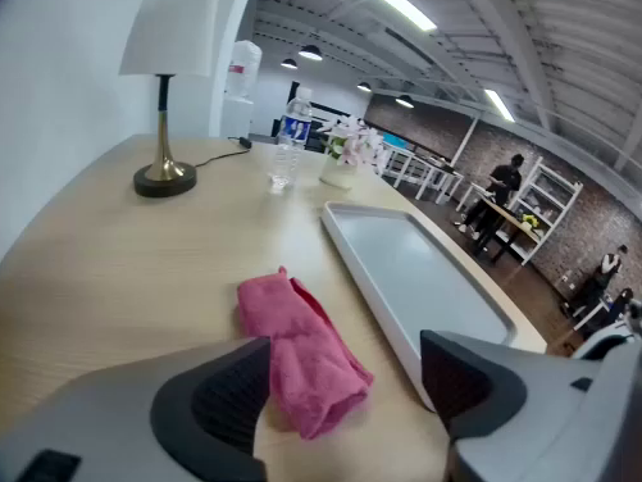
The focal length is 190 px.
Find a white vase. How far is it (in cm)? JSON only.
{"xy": [340, 176], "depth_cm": 53.9}
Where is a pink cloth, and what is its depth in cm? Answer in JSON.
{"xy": [318, 381], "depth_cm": 13.2}
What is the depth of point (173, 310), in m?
0.16
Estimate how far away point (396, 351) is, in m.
0.20
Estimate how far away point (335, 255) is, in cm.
31.7
